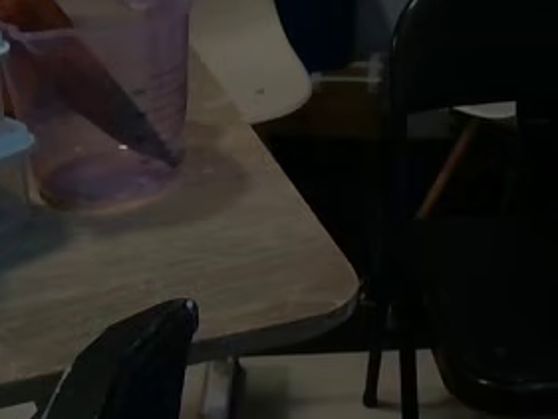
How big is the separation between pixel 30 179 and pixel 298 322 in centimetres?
18.1

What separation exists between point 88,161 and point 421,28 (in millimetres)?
596

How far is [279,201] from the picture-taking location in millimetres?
444

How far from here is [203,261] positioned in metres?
0.39

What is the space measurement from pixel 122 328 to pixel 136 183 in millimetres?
346

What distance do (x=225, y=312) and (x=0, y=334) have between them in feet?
0.30

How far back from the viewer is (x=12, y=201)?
42.4cm

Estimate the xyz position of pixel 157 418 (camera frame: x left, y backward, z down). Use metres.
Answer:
(0.014, -0.096, 0.024)

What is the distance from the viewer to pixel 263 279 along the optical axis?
0.37 metres

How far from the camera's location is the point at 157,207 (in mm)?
442

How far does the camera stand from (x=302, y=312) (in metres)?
0.35

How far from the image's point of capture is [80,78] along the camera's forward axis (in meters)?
0.40

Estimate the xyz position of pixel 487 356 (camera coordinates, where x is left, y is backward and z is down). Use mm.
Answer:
(-213, -820, 150)

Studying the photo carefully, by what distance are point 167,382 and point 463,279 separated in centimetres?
87.0

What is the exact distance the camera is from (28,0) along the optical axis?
0.41m

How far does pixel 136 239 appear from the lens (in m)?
0.41

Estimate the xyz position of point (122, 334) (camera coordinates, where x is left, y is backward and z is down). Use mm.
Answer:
(18, -97, 14)
